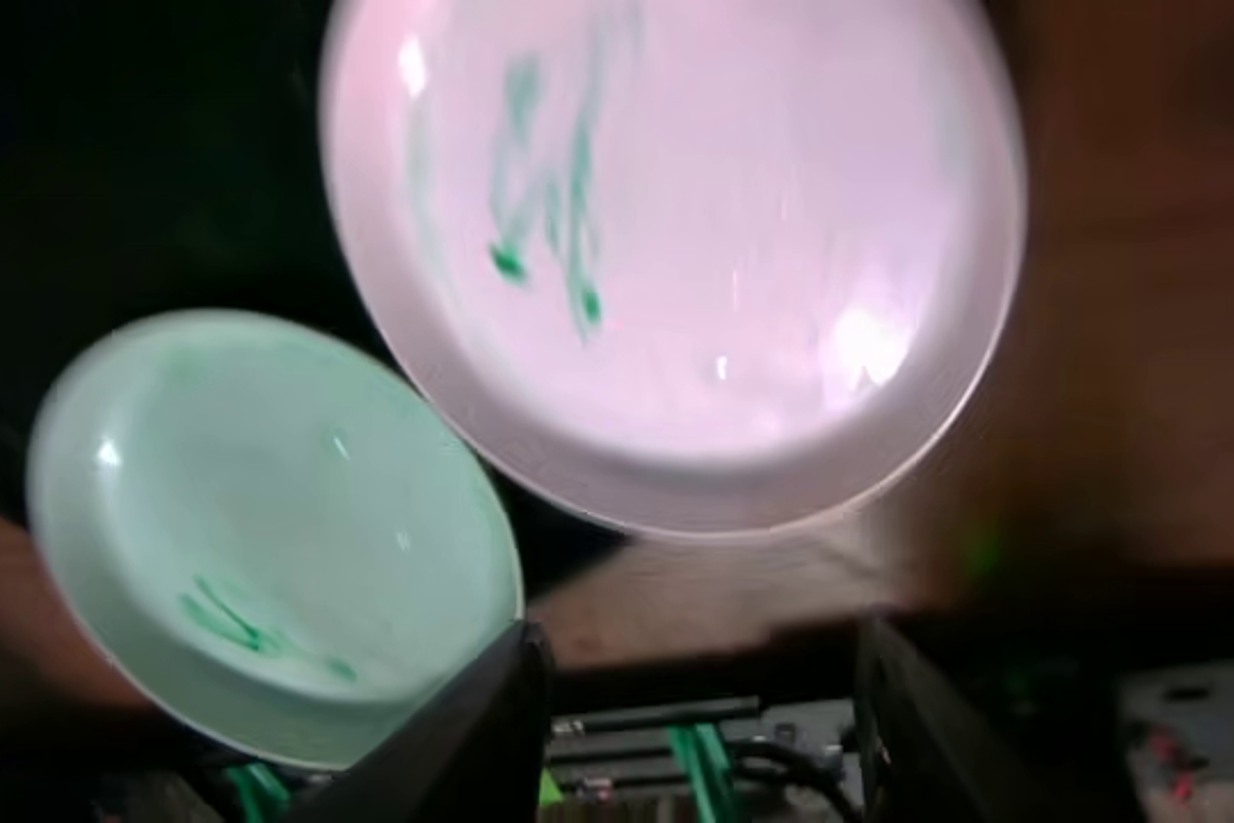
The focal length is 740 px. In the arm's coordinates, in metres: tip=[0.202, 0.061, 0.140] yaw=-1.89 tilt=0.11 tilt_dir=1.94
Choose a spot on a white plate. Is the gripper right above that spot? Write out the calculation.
White plate: at (675, 252)
Going straight down, the gripper lands at: (736, 288)
Error right in the picture ≈ -0.018 m
Error up in the picture ≈ 0.011 m
Picture right, in the arm's axes = (cos(yaw), sin(yaw)) = (cos(-1.89), sin(-1.89)) = (-0.314, -0.949)
Picture up, in the arm's axes = (-sin(yaw), cos(yaw)) = (0.949, -0.314)
Move = error right × picture right + error up × picture up = -0.018 × (-0.314, -0.949) + 0.011 × (0.949, -0.314) = (0.016, 0.014) m
Goal = tip + move = (0.202, 0.061) + (0.016, 0.014) = (0.218, 0.075) m
Length of the move = √(0.016² + 0.014²) = 0.021 m
Lined up (within 0.02 m)? 0.021 ≥ 0.02, so no
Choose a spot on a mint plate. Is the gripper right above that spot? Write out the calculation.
Mint plate: at (263, 538)
Going straight down, the gripper lands at: (736, 288)
Error right in the picture ≈ -0.181 m
Error up in the picture ≈ -0.107 m
Picture right, in the arm's axes = (cos(yaw), sin(yaw)) = (cos(-1.89), sin(-1.89)) = (-0.314, -0.949)
Picture up, in the arm's axes = (-sin(yaw), cos(yaw)) = (0.949, -0.314)
Move = error right × picture right + error up × picture up = -0.181 × (-0.314, -0.949) + (-0.107) × (0.949, -0.314) = (-0.045, 0.205) m
Goal = tip + move = (0.202, 0.061) + (-0.045, 0.205) = (0.157, 0.266) m
Length of the move = √((-0.045)² + 0.205²) = 0.210 m
Lined up (within 0.02 m)? 0.210 ≥ 0.02, so no
